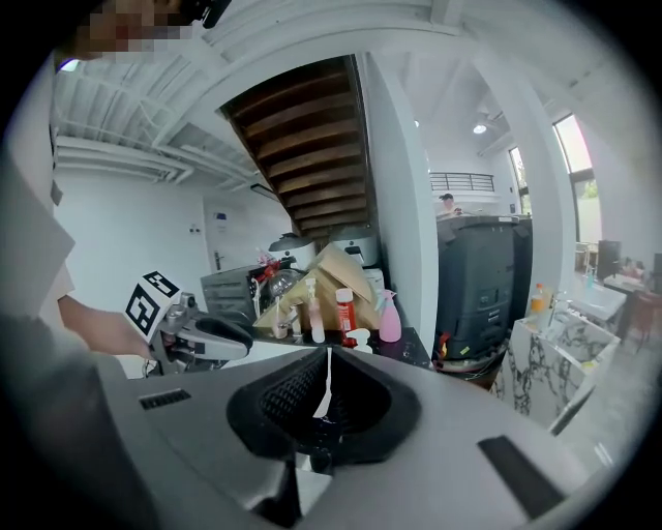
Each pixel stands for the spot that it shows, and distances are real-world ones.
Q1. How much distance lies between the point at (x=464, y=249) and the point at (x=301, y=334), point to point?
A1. 38.7 inches

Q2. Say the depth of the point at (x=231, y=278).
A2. 35.9 inches

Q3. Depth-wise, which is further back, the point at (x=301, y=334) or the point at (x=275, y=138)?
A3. the point at (x=275, y=138)

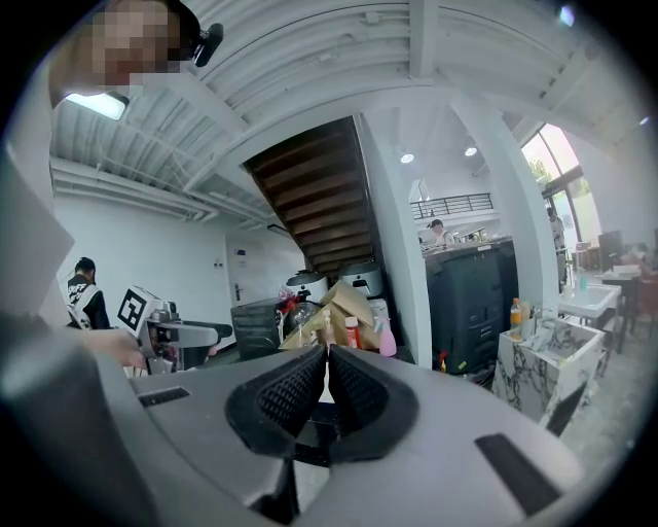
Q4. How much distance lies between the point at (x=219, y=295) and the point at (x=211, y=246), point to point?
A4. 34.2 inches

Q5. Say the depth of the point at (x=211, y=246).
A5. 90.7 inches

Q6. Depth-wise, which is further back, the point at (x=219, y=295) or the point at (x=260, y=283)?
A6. the point at (x=260, y=283)

